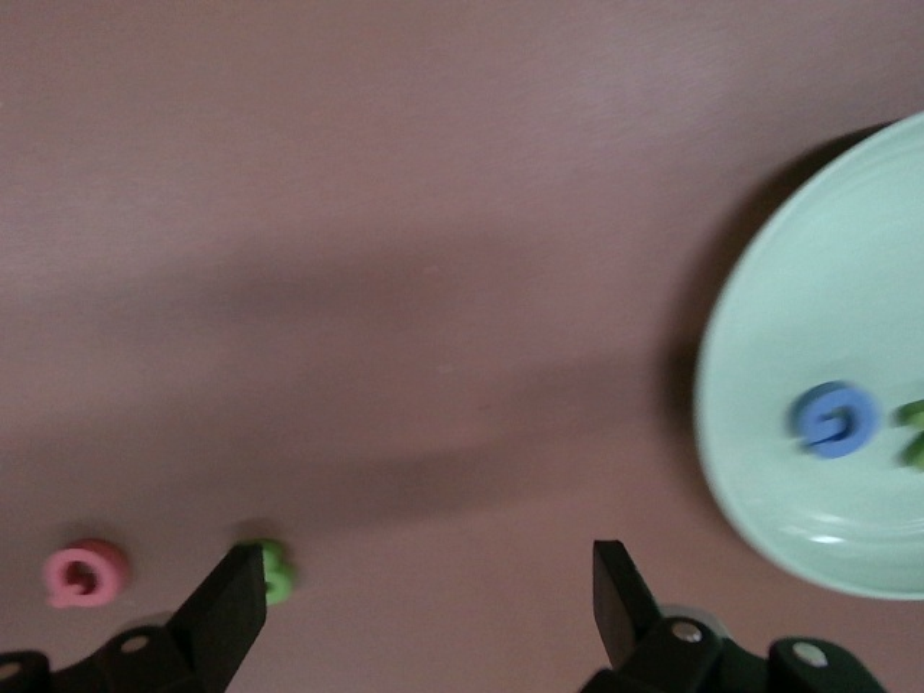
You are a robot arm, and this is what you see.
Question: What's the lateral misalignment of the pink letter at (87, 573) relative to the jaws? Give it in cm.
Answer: Left 17.1 cm

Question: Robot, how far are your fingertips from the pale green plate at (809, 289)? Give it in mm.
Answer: Approximately 178 mm

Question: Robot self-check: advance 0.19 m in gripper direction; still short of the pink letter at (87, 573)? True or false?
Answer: False

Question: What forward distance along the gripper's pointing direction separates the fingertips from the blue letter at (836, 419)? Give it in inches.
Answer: Approximately 2.6 in

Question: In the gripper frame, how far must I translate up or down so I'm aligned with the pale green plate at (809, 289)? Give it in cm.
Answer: Up 7.6 cm

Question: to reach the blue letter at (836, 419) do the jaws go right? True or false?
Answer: True

